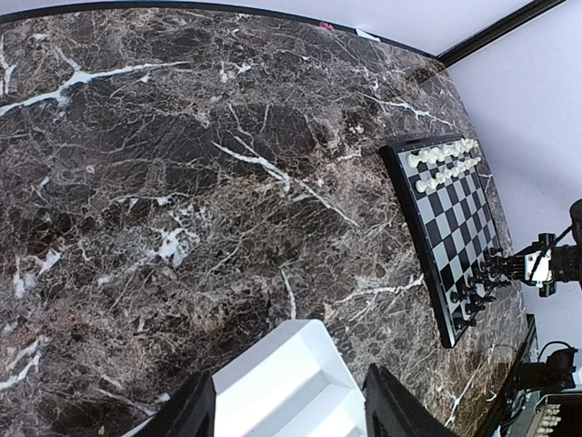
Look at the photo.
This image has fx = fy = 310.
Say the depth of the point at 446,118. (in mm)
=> Seen from the camera, the point at 446,118 lies at a depth of 534 millimetres.
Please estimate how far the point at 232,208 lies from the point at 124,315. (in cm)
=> The estimated distance from the point at 124,315 to the point at 232,208 is 11.9 centimetres.
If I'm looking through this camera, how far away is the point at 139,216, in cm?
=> From the lens, the point at 139,216 is about 21.1 centimetres away.
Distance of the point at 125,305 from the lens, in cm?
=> The estimated depth of the point at 125,305 from the camera is 19.1 centimetres.
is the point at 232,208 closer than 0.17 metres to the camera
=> No.
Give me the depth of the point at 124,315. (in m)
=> The distance between the lens and the point at 124,315 is 0.189 metres.
